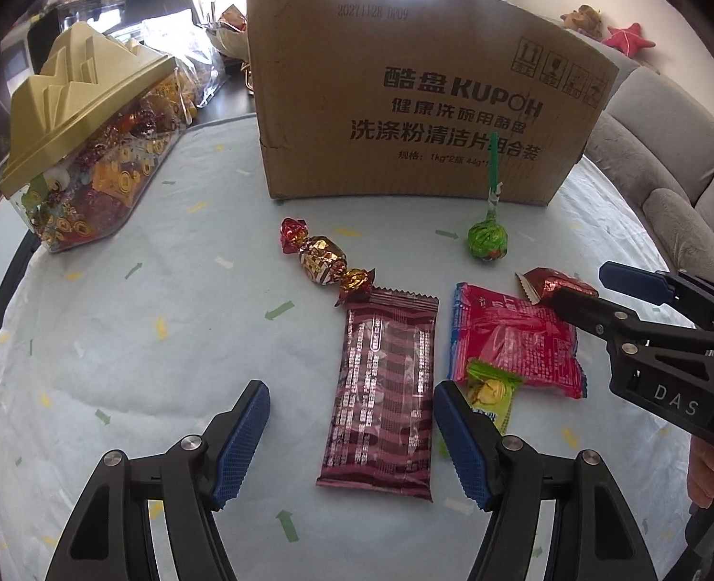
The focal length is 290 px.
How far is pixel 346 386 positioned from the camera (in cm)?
11.8

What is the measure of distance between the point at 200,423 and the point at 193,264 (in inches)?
3.68

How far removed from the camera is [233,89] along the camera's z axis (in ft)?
1.20

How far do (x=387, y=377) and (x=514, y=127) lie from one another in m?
0.17

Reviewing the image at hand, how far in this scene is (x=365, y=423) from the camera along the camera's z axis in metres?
0.11

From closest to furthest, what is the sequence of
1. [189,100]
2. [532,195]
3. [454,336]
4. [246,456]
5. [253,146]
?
[246,456] → [454,336] → [532,195] → [253,146] → [189,100]

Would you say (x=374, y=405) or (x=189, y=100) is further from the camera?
(x=189, y=100)

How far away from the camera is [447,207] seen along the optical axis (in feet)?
0.65

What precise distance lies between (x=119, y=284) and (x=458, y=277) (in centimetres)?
21.4

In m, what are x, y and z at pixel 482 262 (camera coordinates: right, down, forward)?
(0.078, -0.018, 0.171)

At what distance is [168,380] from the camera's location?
11.7cm

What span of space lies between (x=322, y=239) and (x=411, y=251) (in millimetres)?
55

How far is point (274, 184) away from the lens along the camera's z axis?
0.578 feet

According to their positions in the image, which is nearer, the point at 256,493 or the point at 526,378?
the point at 256,493

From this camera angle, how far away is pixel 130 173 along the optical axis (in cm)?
17.5

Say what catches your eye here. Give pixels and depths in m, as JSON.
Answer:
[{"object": "worktop", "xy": [115, 357], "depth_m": 0.119}, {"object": "maroon bar wrapper", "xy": [383, 395], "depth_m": 0.115}]

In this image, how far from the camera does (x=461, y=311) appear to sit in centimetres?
14.3

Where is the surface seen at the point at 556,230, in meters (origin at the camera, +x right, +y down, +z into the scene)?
(0.164, -0.052, 0.199)
